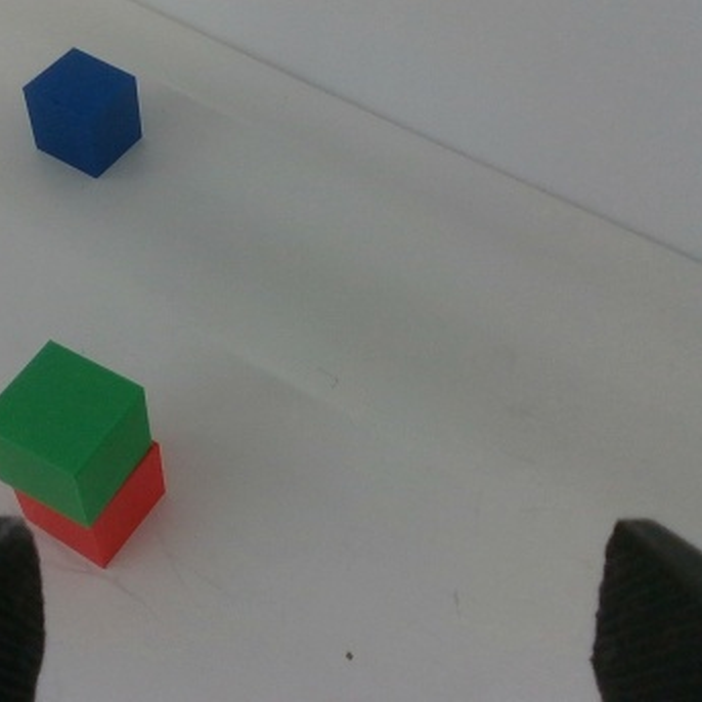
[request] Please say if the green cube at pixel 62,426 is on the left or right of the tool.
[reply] Left for the green cube at pixel 62,426.
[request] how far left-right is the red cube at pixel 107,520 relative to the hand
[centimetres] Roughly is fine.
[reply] 8 centimetres to the left, more or less.
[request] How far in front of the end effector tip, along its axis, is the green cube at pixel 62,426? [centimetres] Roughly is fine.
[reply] It's 25 centimetres.
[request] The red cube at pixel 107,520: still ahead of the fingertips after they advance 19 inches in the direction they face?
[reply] No
